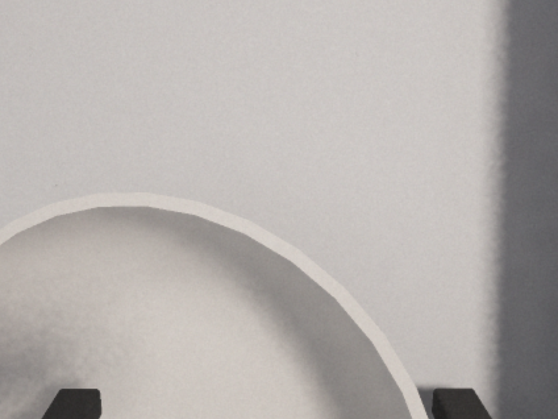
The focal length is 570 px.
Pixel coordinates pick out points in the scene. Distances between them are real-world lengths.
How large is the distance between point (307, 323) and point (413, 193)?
43 mm

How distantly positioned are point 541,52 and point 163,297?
11.7 centimetres

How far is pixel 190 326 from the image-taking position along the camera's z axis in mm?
163

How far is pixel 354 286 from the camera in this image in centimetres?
15.4

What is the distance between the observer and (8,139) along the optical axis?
17.7 centimetres

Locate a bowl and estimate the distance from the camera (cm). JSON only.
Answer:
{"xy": [170, 348], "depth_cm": 16.5}

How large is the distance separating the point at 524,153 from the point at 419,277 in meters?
0.040

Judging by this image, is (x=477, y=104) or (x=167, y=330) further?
(x=167, y=330)

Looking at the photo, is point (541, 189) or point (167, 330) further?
point (167, 330)

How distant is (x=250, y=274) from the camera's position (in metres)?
0.147

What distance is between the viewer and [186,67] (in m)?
0.160

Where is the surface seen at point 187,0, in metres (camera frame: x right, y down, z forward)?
(-0.025, -0.058, 0.159)

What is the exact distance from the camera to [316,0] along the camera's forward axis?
15.0 cm

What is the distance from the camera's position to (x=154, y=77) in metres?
0.163

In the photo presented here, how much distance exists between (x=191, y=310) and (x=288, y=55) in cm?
7.5

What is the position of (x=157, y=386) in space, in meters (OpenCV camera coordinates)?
(-0.036, 0.052, 0.167)

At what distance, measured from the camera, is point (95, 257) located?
0.502 ft
